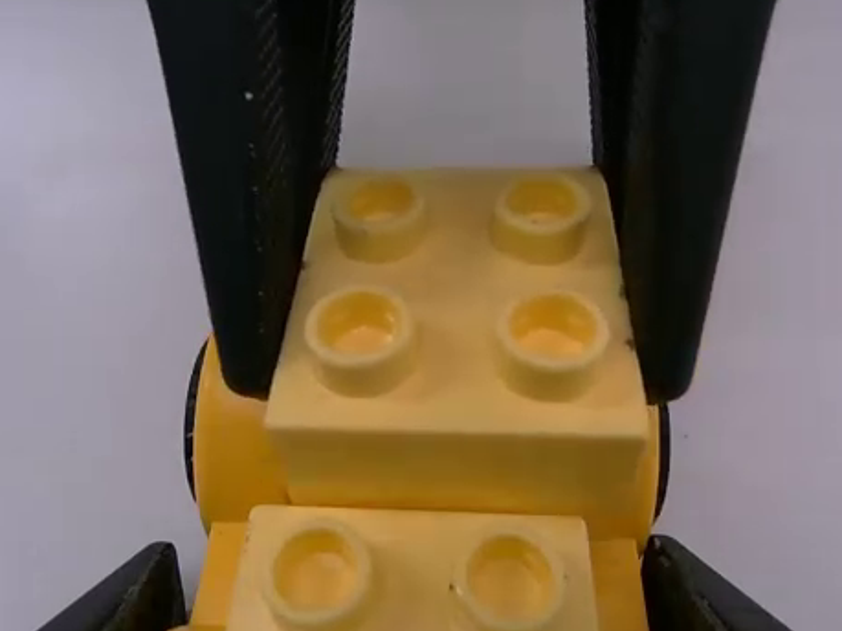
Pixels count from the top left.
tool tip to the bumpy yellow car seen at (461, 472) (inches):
1.4
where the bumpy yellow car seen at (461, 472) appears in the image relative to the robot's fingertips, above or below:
above
